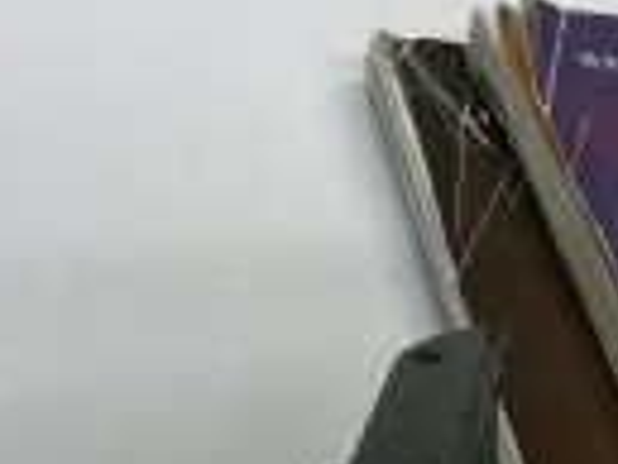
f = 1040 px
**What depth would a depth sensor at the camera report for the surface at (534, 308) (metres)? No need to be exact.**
Maybe 0.17m.

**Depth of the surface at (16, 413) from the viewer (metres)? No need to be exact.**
0.16m.

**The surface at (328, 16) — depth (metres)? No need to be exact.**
Roughly 0.23m.

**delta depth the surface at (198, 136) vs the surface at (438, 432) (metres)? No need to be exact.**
Around 0.12m, I think.

